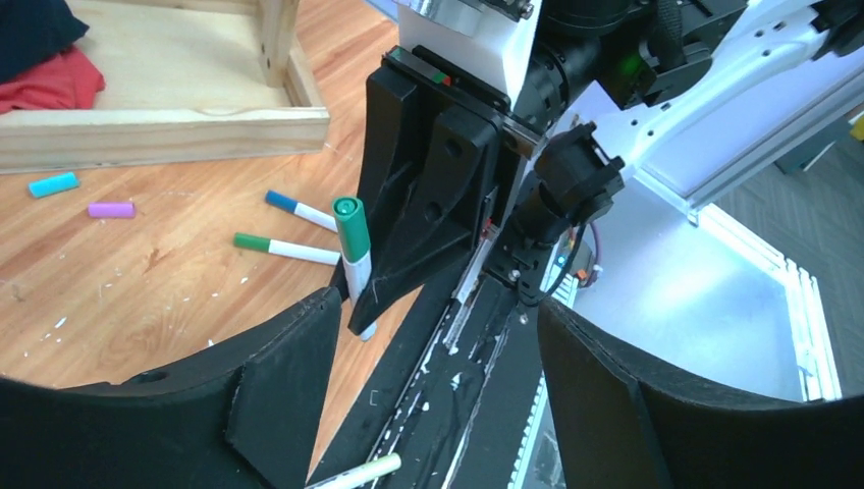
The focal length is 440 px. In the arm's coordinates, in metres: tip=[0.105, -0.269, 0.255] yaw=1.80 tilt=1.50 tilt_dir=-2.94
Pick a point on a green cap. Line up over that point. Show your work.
Green cap: pixel (349, 213)
Where the gripper would land: (318, 446)
Gap right in the image ≈ -0.033 m, ignoring height (the point only appears right of the landing spot because of the viewpoint)
Gap up in the image ≈ 0.036 m
Image right, in the arm's axes = (cos(yaw), sin(yaw)) = (cos(1.80), sin(1.80)) = (-0.227, 0.974)
Image up, in the arm's axes = (-sin(yaw), cos(yaw)) = (-0.974, -0.227)
Move = gap right × image right + gap up × image up = -0.033 × (-0.227, 0.974) + 0.036 × (-0.974, -0.227) = (-0.028, -0.040) m
Goal = tip + move = (0.105, -0.269) + (-0.028, -0.040) = (0.077, -0.309) m
Length of the move = √((-0.028)² + (-0.040)²) = 0.049 m
Lined up before the move (within 0.02 m)? 0.049 ≥ 0.02, so no
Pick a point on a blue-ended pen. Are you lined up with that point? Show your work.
Blue-ended pen: pixel (280, 201)
Where the gripper would land: (318, 446)
Gap right in the image ≈ -0.075 m
Gap up in the image ≈ 0.211 m
Image right, in the arm's axes = (cos(yaw), sin(yaw)) = (cos(1.80), sin(1.80)) = (-0.227, 0.974)
Image up, in the arm's axes = (-sin(yaw), cos(yaw)) = (-0.974, -0.227)
Move = gap right × image right + gap up × image up = -0.075 × (-0.227, 0.974) + 0.211 × (-0.974, -0.227) = (-0.188, -0.121) m
Goal = tip + move = (0.105, -0.269) + (-0.188, -0.121) = (-0.083, -0.390) m
Length of the move = √((-0.188)² + (-0.121)²) = 0.224 m
Lined up (within 0.02 m)? 0.224 ≥ 0.02, so no
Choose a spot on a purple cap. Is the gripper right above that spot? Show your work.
Purple cap: pixel (100, 209)
Where the gripper would land: (318, 446)
Gap right in the image ≈ -0.206 m
Gap up in the image ≈ 0.155 m
Image right, in the arm's axes = (cos(yaw), sin(yaw)) = (cos(1.80), sin(1.80)) = (-0.227, 0.974)
Image up, in the arm's axes = (-sin(yaw), cos(yaw)) = (-0.974, -0.227)
Move = gap right × image right + gap up × image up = -0.206 × (-0.227, 0.974) + 0.155 × (-0.974, -0.227) = (-0.104, -0.236) m
Goal = tip + move = (0.105, -0.269) + (-0.104, -0.236) = (0.001, -0.505) m
Length of the move = √((-0.104)² + (-0.236)²) = 0.258 m
Lined up (within 0.02 m)? 0.258 ≥ 0.02, so no
